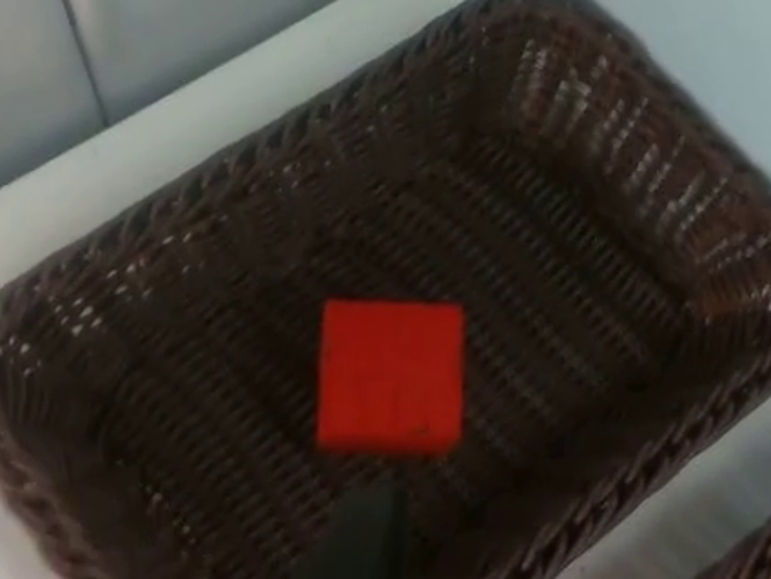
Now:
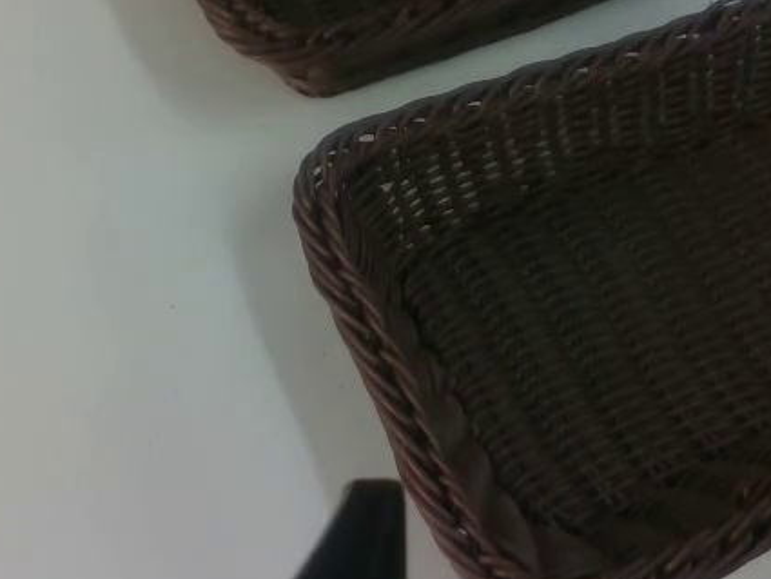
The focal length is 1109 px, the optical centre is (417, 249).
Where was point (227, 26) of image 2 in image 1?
out of view
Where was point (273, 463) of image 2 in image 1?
out of view
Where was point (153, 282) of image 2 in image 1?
out of view
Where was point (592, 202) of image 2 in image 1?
out of view
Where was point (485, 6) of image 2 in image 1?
out of view
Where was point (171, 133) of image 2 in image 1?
out of view
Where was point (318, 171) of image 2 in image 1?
out of view
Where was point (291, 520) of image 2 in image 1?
out of view
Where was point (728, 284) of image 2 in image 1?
out of view
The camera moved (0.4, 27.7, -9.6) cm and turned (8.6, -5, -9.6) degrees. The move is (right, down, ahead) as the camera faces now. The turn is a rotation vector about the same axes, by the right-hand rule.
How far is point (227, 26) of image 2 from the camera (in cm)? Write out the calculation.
Match in image 1: out of view, so can't triangulate
Depth ≈ 41.9 cm
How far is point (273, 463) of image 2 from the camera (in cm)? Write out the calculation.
Match in image 1: out of view, so can't triangulate
Depth ≈ 40.9 cm
